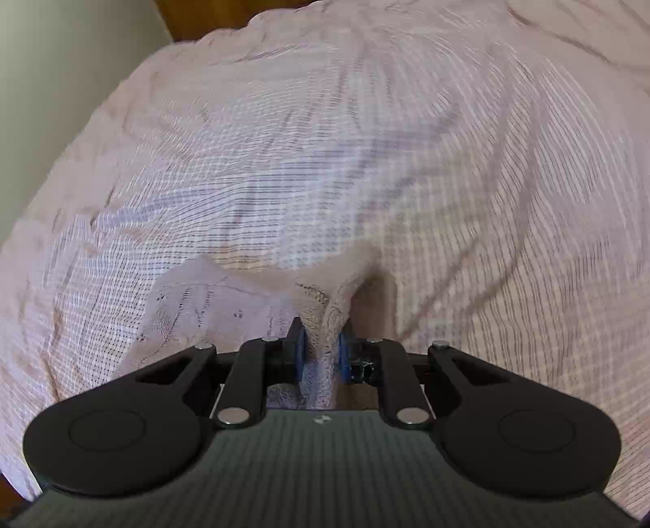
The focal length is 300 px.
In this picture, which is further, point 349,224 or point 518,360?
point 349,224

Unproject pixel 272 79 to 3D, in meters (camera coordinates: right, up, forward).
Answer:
(-0.098, 0.349, 0.516)

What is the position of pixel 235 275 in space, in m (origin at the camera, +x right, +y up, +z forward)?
(-0.078, -0.015, 0.265)

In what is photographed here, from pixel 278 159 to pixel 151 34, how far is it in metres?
3.766

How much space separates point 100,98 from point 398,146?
3065mm

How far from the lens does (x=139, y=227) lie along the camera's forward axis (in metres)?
0.358

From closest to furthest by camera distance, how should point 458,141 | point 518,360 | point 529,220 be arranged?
point 518,360
point 529,220
point 458,141

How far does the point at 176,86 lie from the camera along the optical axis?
2.218 ft

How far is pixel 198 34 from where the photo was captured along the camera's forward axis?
2.652 meters

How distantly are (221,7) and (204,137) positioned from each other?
10.827 feet

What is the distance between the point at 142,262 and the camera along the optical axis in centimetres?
32.0

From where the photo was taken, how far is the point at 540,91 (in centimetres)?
27.6

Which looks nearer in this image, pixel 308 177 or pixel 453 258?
pixel 453 258

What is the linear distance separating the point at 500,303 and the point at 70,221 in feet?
2.153

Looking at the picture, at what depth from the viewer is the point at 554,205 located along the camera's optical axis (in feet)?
0.760

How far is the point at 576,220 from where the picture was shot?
8.59 inches

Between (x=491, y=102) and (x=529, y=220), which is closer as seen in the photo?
(x=529, y=220)

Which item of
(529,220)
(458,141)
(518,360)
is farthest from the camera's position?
(458,141)

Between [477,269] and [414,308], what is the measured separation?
0.213 ft

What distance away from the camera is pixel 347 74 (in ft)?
1.481

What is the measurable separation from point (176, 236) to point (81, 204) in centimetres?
33.1

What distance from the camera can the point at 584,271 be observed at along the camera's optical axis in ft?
0.648

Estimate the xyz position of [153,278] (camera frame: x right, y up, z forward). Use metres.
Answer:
(-0.187, -0.022, 0.300)
